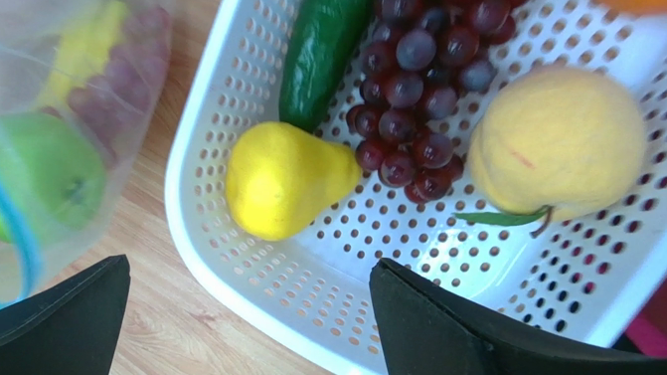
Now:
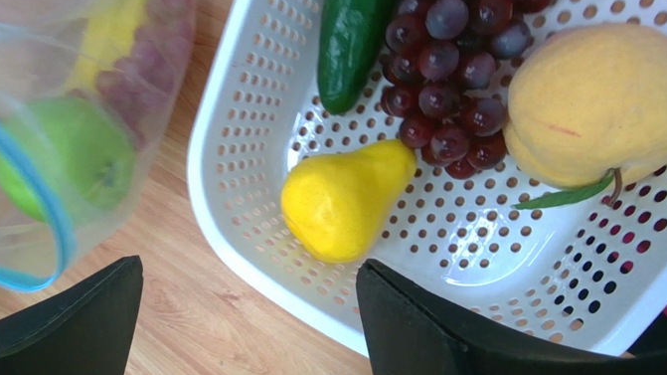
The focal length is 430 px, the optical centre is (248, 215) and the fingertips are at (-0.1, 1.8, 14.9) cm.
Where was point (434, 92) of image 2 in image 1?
[394, 119]
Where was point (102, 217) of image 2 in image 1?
[72, 236]
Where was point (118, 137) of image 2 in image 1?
[90, 155]
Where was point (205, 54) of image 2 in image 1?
[181, 74]
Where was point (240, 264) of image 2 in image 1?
[216, 284]
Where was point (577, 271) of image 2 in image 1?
[543, 290]
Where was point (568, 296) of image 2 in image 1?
[535, 315]
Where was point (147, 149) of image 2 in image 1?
[120, 168]
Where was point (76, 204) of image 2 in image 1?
[43, 222]
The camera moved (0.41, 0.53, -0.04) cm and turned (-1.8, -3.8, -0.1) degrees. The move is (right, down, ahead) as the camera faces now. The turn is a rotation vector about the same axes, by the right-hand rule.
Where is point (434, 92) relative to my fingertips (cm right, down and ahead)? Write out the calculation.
Same point in image 1: (394, 119)
Lens distortion: small
Without the rotation = (394, 119) rotated by (1.8, 3.8, 0.1) degrees = (428, 102)
Shift in y = 102 − 92 = 10 px
Pixels from centre = 102 − 215 = -113 px
Depth = (focal length × move down − pixels from centre × move ahead) / shift = (430 × 0.53 − (-113) × (-0.04)) / 10 = (227.9 − 4.52) / 10 = 223.38 / 10 = 22.3 cm
Right of the camera ≈ 9.8 cm
Down from the camera ≈ -6.4 cm
Offset = (right, down, depth) − fingertips = (9.8, -6.4, 22.3) − (-0.1, 1.8, 14.9) = (9.9, -8.2, 7.4) cm
Between the fingers? no
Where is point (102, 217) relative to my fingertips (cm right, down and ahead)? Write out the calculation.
Same point in image 1: (72, 236)
Lens distortion: small
Without the rotation = (72, 236) rotated by (1.8, 3.8, 0.1) degrees = (105, 222)
Shift in y = 222 − 217 = 5 px, too small to triangulate
Depth ≈ 23.8 cm
Right of the camera = (x − centre x) × depth / focal length = (102 − 248) × 23.8 / 430 = -8.1 cm
Down from the camera = (y − centre y) × depth / focal length = (217 − 215) × 23.8 / 430 = 0.1 cm
Offset = (right, down, depth) − fingertips = (-8.1, 0.1, 23.8) − (-0.1, 1.8, 14.9) = (-8.0, -1.7, 8.9) cm
Between the fingers? no
